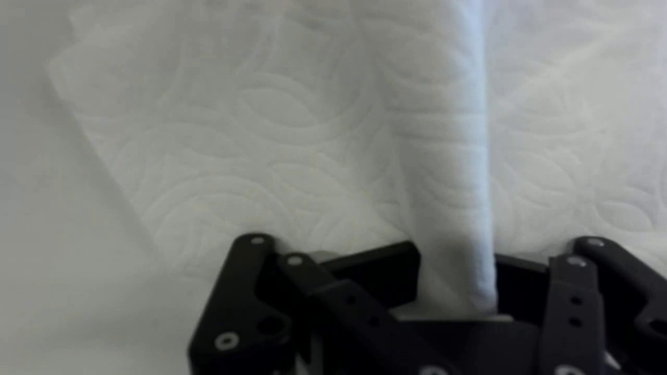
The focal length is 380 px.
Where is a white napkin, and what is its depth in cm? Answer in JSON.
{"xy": [281, 119], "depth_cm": 12.5}
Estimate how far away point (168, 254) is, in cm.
13.6
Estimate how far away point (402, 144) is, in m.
0.122
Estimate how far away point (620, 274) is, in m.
0.106
